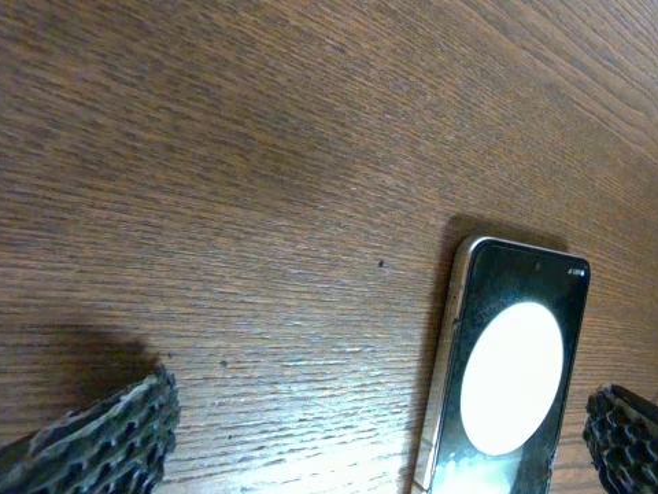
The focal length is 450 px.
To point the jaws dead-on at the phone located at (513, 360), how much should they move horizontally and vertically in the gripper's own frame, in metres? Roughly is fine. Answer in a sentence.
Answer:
The alignment correction needed for the phone located at (513, 360) in the end effector's frame is 0.04 m to the right and 0.03 m down.
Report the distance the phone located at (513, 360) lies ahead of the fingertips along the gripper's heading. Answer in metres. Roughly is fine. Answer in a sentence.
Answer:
Along the tool axis, the phone located at (513, 360) sits beyond the tool tip by 0.05 m.
